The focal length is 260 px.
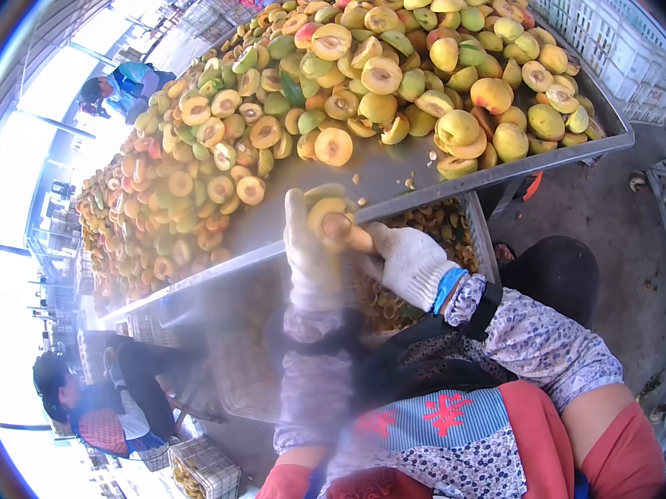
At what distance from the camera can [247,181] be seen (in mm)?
469

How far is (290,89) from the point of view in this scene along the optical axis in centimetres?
40.0

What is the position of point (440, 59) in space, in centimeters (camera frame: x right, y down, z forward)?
(15.5, -28.5, 27.6)

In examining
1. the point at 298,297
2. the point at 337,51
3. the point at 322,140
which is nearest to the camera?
the point at 298,297

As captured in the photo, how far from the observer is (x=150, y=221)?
0.522 m

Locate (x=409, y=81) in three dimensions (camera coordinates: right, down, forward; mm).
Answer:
(109, -251, 308)

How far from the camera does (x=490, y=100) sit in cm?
26.2

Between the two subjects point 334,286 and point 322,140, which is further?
point 322,140

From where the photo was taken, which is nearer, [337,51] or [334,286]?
[334,286]

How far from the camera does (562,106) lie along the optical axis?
8.23 inches

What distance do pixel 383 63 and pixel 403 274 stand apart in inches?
11.96

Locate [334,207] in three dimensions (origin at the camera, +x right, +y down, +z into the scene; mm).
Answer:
(1, -47, 282)

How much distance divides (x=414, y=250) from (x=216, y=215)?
1.396 feet

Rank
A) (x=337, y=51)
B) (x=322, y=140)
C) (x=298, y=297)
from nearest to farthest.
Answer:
(x=298, y=297) → (x=337, y=51) → (x=322, y=140)

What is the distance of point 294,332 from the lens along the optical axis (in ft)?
0.913

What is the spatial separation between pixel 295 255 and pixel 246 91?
13.32 inches

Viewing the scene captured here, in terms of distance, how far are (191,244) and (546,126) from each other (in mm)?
712

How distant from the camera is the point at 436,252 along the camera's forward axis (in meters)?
0.287

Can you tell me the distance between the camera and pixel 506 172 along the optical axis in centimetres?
27.0

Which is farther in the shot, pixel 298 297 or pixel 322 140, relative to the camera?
pixel 322 140

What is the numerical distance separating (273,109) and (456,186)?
36.1 centimetres

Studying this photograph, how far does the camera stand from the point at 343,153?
1.323 ft

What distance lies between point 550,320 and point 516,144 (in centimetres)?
22.8
